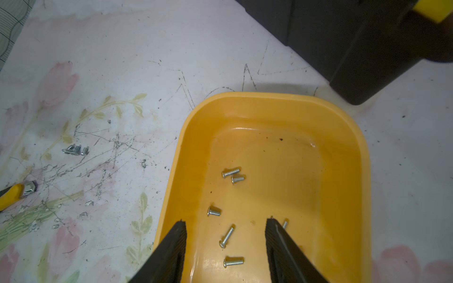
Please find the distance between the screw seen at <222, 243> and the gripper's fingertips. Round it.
11cm
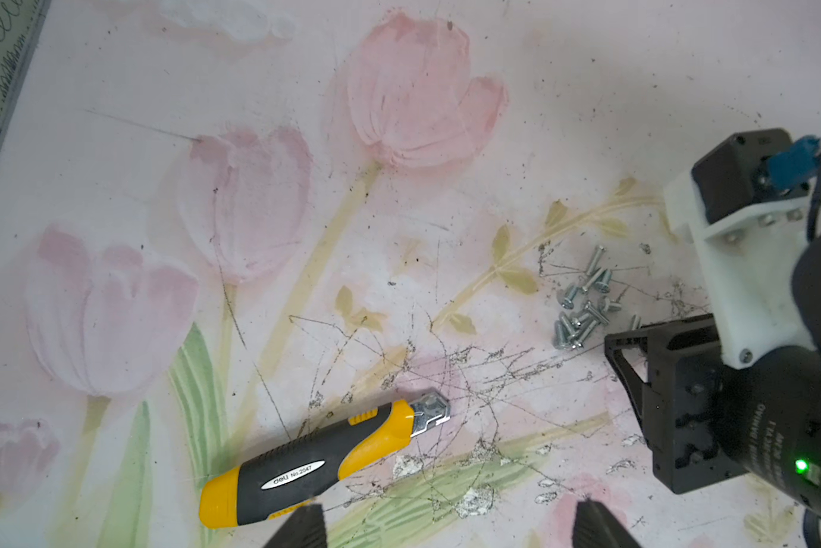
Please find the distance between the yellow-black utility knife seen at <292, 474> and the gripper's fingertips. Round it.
18cm
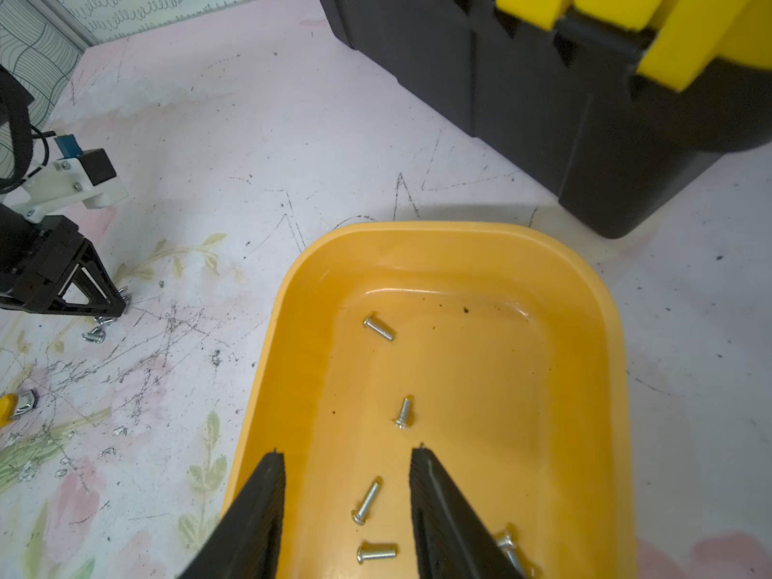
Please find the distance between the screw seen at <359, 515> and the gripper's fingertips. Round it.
13cm
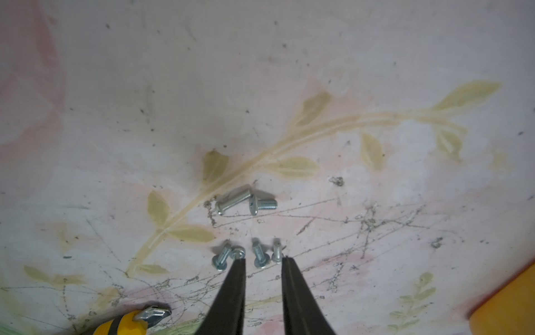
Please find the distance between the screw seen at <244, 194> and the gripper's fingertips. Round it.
4cm
